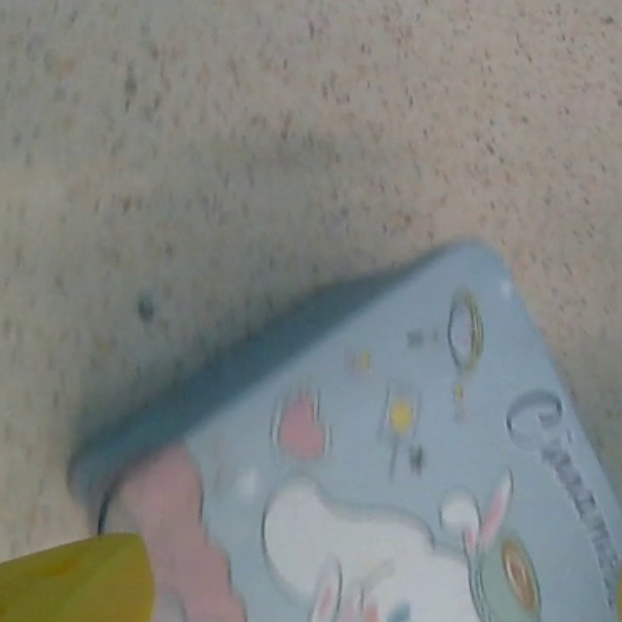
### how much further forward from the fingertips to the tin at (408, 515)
Estimated 6.1 cm.

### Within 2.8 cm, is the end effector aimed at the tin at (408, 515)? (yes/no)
No

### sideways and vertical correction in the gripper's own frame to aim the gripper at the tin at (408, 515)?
Move 0.6 cm to the right and 4.6 cm down.

